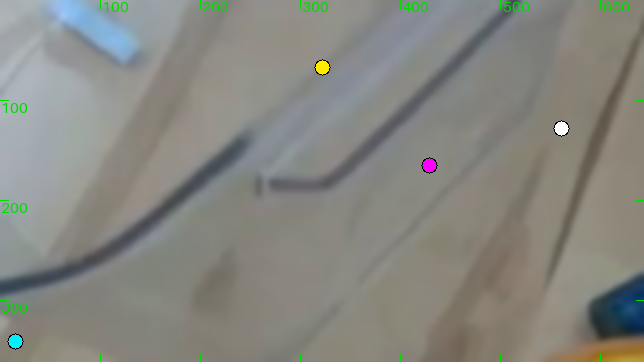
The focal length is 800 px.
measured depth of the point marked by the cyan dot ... 21.6 cm.
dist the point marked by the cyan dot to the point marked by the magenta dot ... 12.4 cm.
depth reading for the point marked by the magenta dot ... 22.4 cm.
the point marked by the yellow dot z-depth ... 24.5 cm.
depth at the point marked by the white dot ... 22.4 cm.
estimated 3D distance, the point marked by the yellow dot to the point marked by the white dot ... 7.3 cm.
